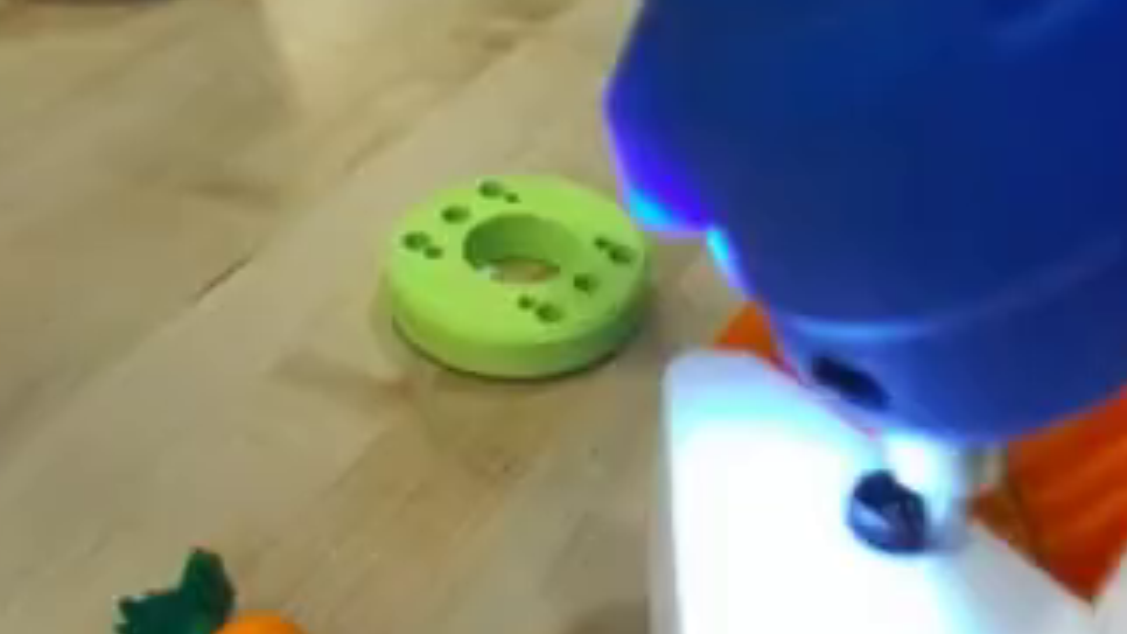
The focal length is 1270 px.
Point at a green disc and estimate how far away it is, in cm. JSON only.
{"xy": [519, 253], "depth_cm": 44.3}
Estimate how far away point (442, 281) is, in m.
0.41
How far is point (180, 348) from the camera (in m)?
0.41
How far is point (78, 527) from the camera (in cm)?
35.1
